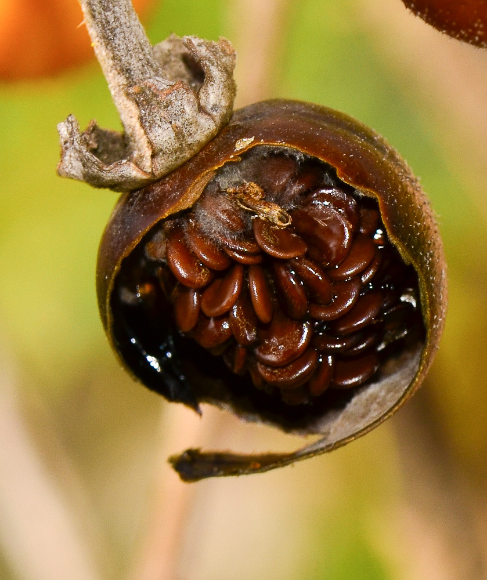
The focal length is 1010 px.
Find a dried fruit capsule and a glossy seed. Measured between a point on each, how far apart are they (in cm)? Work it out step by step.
Dried fruit capsule: pixel (277, 281), depth ≈ 4.7 cm
Glossy seed: pixel (290, 371), depth ≈ 4.8 cm
Difference across the image ≈ 0.4 cm
Depth difference = 4.8 − 4.7 = 0.1 cm
Total distance = √(difference across the image² + depth difference²) = √(0.4² + 0.1²) = 0.4 cm
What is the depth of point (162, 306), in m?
0.052
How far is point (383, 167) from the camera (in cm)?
4.5
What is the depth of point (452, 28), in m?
0.043
